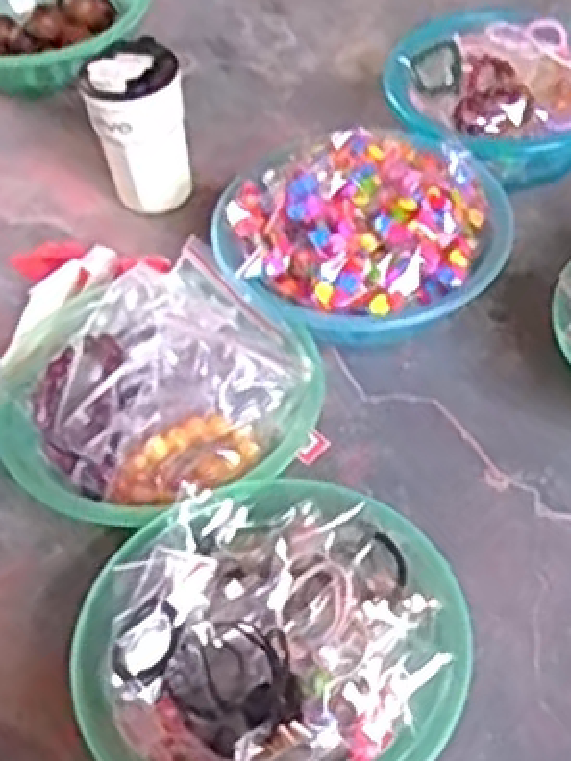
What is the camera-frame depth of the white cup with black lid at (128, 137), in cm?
100.6
